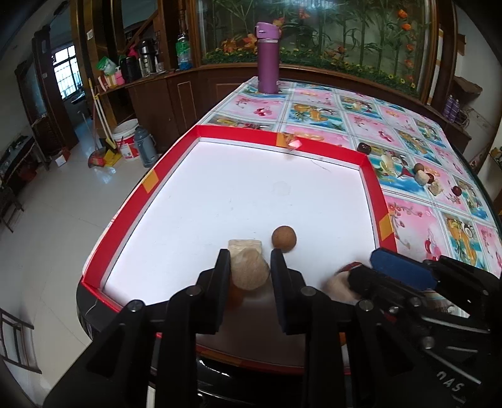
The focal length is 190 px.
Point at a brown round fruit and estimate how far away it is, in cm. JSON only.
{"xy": [283, 237], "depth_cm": 15.4}
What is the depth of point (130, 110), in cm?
160.1
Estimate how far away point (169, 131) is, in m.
1.429
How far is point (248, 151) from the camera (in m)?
0.268
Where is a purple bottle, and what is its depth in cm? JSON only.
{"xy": [269, 43], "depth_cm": 37.2}
